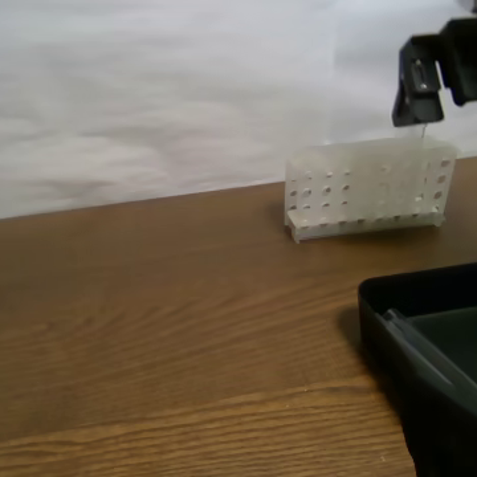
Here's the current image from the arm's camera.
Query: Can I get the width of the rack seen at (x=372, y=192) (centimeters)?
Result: 10.3 cm
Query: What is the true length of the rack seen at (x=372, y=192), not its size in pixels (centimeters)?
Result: 18.6 cm
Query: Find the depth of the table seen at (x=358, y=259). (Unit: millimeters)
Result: 458 mm
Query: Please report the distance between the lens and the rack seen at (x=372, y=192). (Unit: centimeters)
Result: 47.4 cm
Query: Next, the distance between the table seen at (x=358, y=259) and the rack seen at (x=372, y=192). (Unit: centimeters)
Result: 7.8 cm
